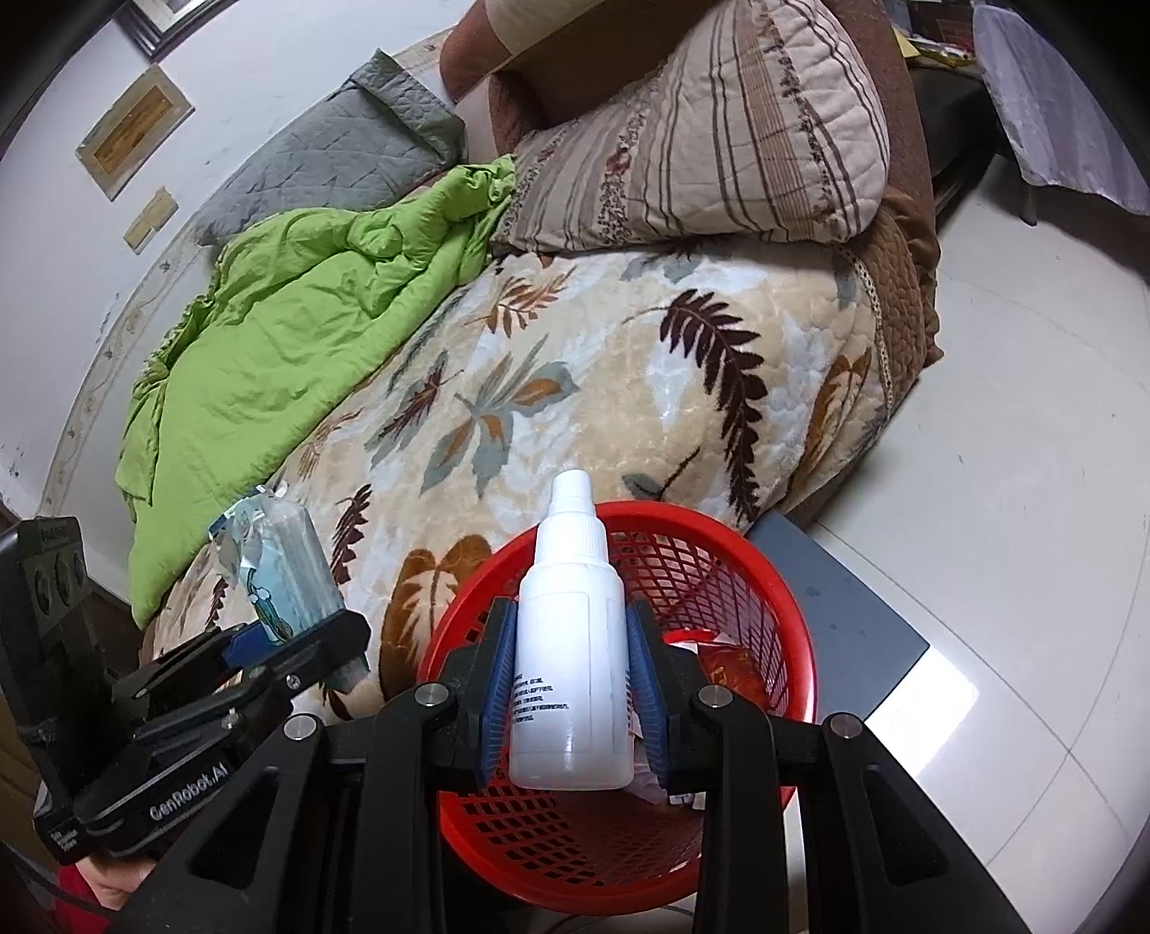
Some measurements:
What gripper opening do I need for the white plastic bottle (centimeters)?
2.7 cm
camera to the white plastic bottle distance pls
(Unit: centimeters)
9.4 cm
